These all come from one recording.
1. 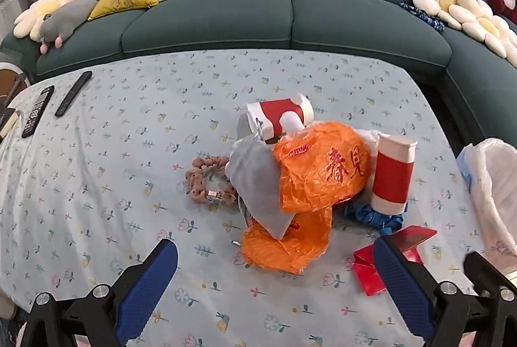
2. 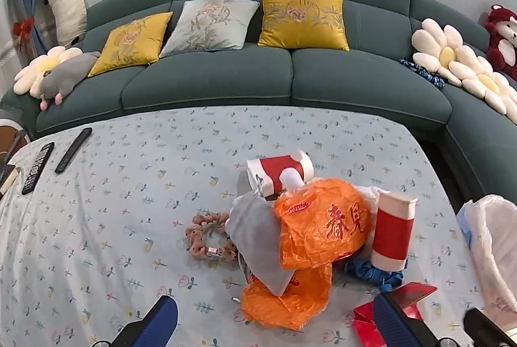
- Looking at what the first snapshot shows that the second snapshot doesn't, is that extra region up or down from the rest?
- Down.
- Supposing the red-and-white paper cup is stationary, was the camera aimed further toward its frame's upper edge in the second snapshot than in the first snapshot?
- Yes.
